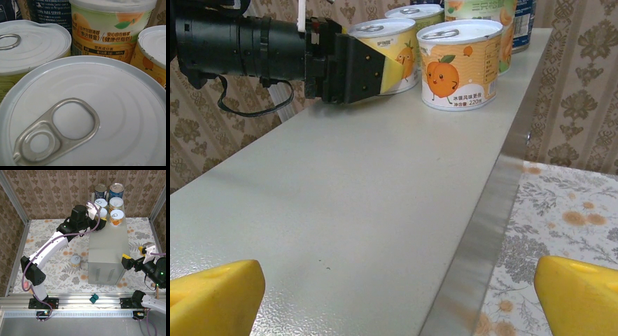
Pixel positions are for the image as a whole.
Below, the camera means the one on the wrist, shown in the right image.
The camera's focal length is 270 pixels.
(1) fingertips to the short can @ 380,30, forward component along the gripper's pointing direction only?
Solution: 9.3in
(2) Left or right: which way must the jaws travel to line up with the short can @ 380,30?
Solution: Left
